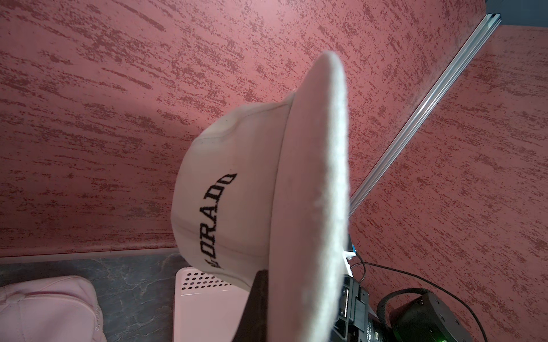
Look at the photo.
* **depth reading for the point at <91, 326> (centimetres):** 29.1
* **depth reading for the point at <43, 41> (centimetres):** 25.1
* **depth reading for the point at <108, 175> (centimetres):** 37.6
